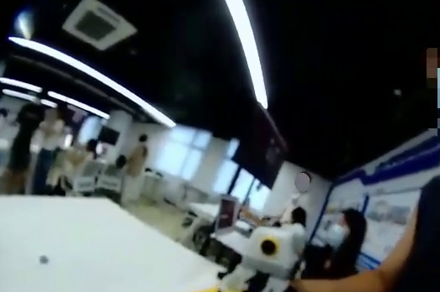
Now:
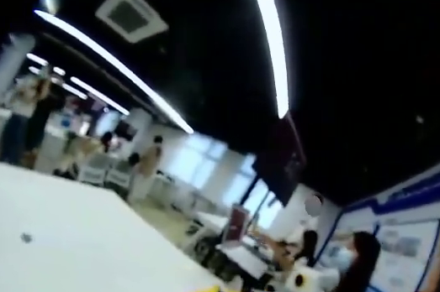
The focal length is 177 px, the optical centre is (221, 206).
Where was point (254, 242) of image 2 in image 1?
[248, 226]
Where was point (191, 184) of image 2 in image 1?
[180, 176]
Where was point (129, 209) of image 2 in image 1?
[126, 213]
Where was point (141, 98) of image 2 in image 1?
[119, 100]
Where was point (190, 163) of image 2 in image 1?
[177, 156]
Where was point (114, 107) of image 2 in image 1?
[94, 113]
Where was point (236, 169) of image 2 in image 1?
[223, 155]
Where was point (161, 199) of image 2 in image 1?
[153, 195]
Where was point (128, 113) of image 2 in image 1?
[108, 117]
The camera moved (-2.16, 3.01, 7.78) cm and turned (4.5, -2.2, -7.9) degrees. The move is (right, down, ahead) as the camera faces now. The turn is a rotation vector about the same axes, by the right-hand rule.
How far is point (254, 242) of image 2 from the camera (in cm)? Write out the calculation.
Match in image 1: (248, 226)
Lens distortion: small
Without the rotation = (248, 226) rotated by (-4.5, 2.2, 7.9) degrees = (251, 244)
Disparity in x = 251 - 254 = -3 px, too small to triangulate
Estimated depth ≈ 181.6 cm
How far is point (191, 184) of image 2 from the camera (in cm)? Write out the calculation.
Match in image 1: (180, 176)
Lens distortion: small
Without the rotation = (180, 176) rotated by (-4.5, 2.2, 7.9) degrees = (191, 186)
Disparity in y = 186 - 184 = 2 px, too small to triangulate
Estimated depth ≈ 475.9 cm
